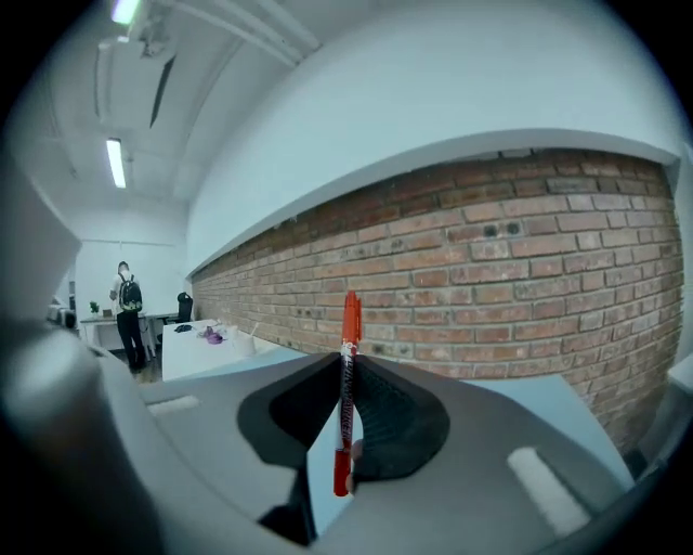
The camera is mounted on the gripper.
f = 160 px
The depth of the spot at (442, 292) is 43.1 cm.
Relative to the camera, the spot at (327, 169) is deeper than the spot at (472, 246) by 9.6 cm.
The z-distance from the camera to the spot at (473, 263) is 38.4 cm.
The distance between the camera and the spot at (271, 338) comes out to 88.6 cm.
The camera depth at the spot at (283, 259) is 81.1 cm.
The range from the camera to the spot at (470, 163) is 36.4 cm.
